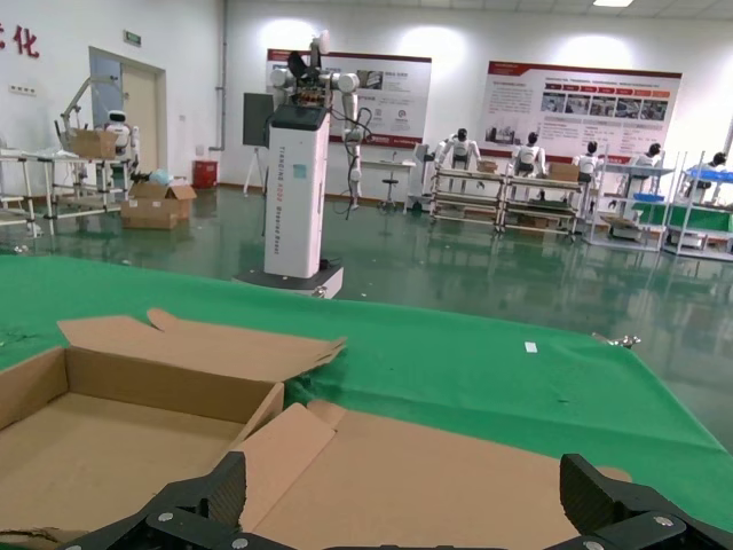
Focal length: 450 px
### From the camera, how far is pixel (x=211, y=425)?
Somewhere near 0.46 metres.

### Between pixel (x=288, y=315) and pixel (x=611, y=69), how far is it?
About 6.85 metres.

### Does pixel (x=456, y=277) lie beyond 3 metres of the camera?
yes

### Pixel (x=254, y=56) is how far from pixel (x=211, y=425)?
I get 7.31 metres.

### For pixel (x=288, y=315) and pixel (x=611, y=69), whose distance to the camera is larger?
It would be pixel (x=611, y=69).

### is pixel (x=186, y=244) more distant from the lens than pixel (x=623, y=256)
no

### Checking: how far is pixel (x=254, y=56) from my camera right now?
Somewhere near 6.70 metres.

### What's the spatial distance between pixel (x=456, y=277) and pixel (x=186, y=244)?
Straight line: 2.54 metres.

